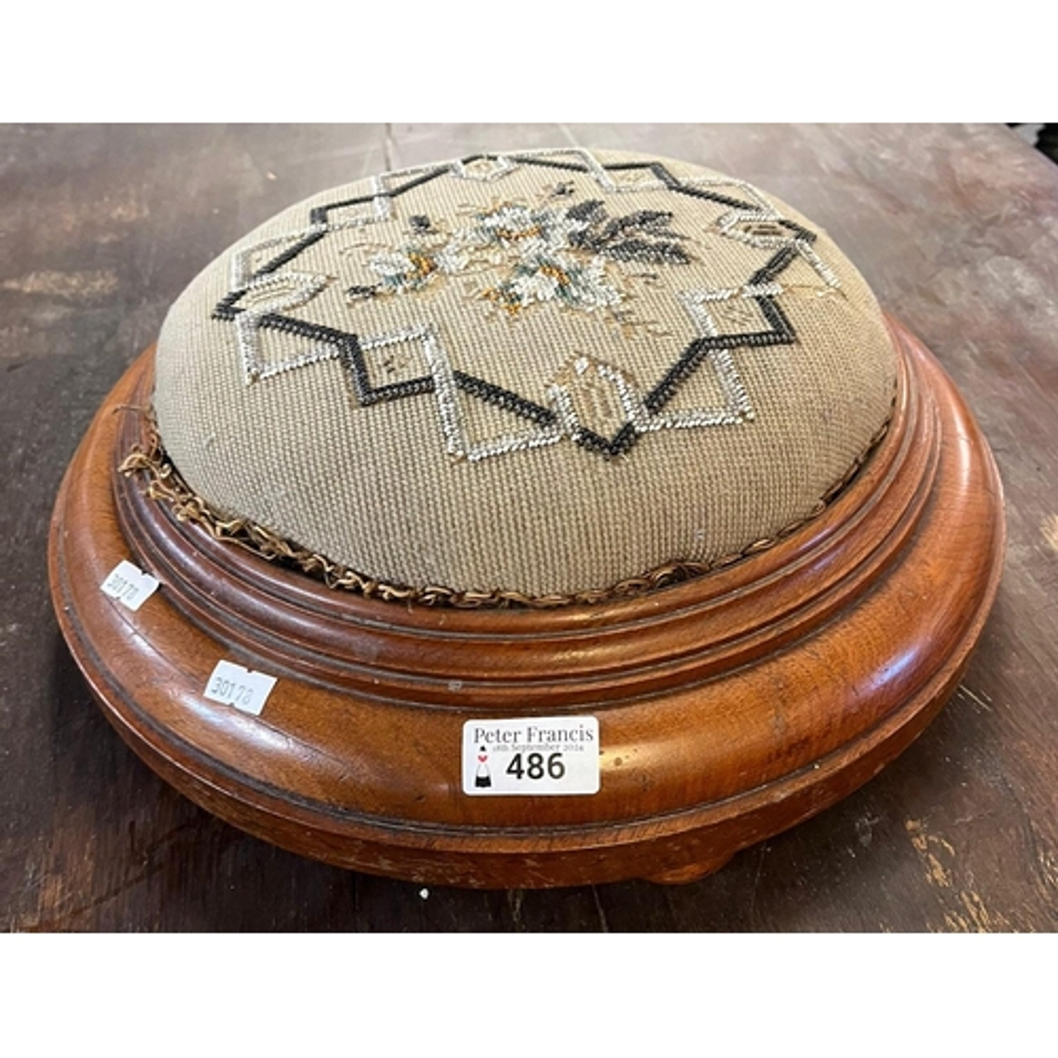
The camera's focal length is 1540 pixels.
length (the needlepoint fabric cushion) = 25.5 cm.
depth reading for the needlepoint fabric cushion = 52.3 cm.
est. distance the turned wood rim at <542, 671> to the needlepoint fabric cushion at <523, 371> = 10.2 cm.
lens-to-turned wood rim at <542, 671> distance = 51.4 cm.
